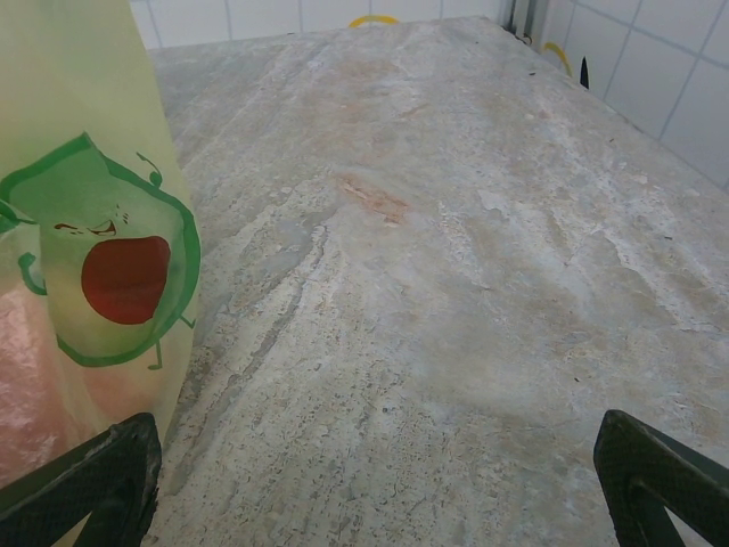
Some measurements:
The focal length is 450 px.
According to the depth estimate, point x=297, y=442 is 145 millimetres from the camera.
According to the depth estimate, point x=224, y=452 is 143 millimetres from the camera.
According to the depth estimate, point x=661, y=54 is 343 millimetres from the camera.
